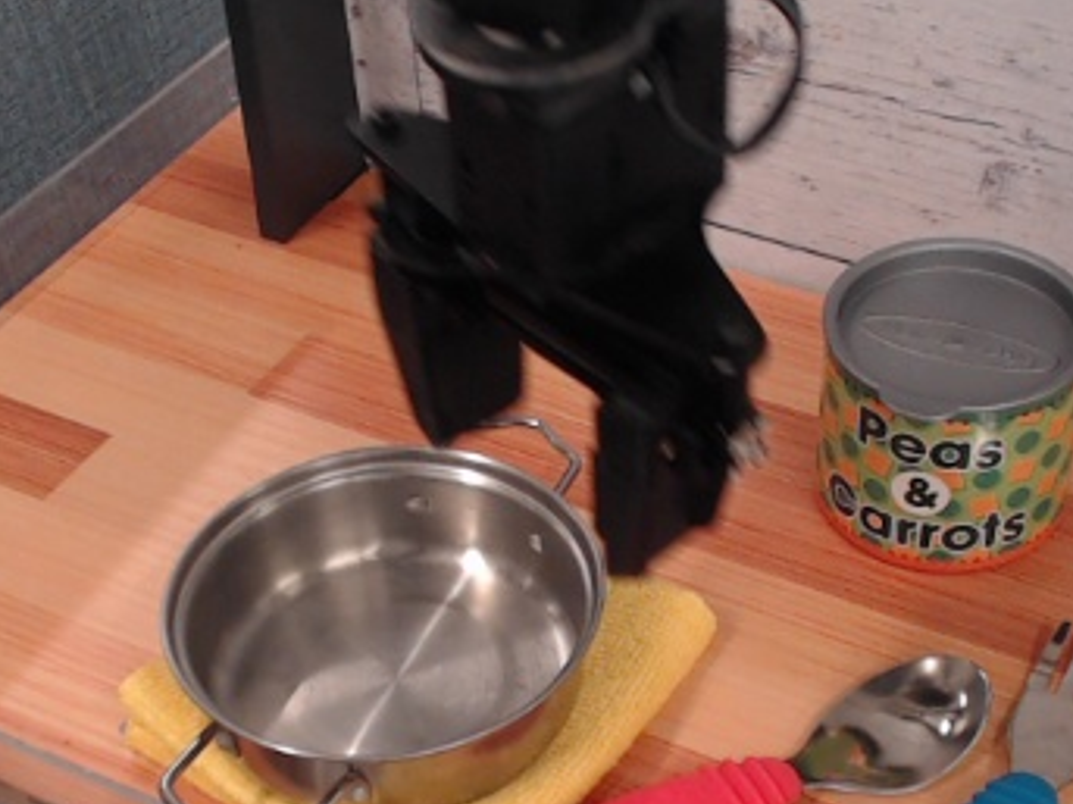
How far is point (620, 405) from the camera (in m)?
0.341
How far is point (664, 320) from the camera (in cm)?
33.1
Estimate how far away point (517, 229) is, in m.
0.338
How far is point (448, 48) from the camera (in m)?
0.308
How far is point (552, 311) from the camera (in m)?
0.361
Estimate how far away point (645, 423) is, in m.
0.338
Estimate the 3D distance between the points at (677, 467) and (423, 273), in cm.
6.7
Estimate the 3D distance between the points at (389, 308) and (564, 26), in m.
0.094
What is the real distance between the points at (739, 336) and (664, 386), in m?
0.019
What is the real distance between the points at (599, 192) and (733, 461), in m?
0.054
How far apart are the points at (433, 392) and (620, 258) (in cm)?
6.8
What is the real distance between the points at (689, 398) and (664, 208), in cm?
3.8
